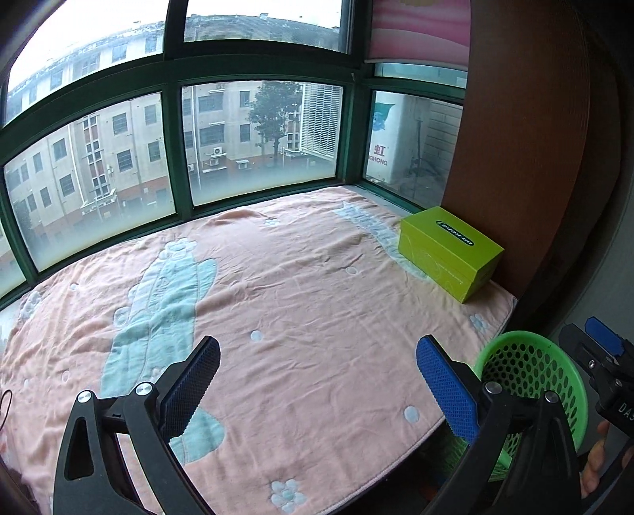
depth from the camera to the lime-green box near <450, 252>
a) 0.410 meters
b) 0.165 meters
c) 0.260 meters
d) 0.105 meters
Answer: a
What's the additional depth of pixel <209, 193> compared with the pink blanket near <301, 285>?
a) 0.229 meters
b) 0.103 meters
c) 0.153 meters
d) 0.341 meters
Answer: a
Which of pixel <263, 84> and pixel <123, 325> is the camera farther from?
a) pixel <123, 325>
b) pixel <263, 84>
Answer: b
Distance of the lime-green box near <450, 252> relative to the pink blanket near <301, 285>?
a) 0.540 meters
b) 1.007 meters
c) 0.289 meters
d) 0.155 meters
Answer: c
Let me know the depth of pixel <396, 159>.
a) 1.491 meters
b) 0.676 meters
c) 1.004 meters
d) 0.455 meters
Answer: c
